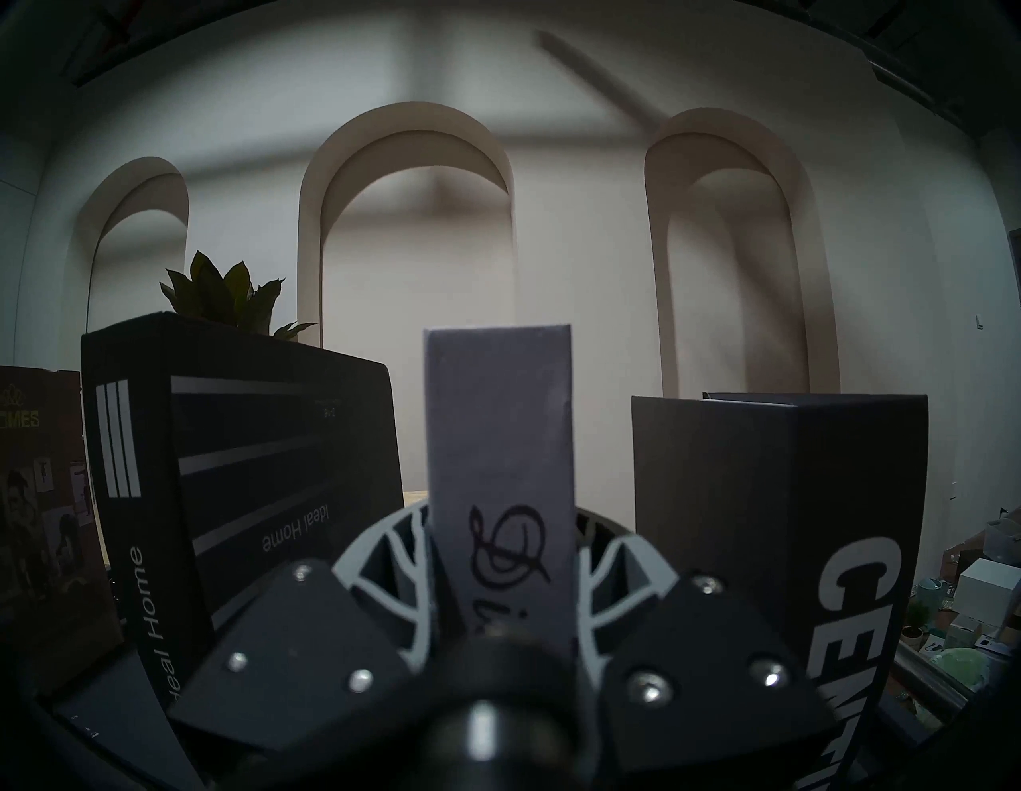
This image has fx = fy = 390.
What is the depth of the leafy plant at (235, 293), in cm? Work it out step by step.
Real span ≈ 32.4 cm
Endpoints: (169, 276), (274, 304)
Span in pixels = sqrt((274 - 169)^2 + (304 - 276)^2) = 109 px
Distance from the camera = focal length * real span / span in pixels = 390 * 32.4 / 109 = 115.9 cm
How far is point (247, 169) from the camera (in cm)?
132.8
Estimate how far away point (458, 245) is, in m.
1.541
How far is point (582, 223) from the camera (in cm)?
136.9
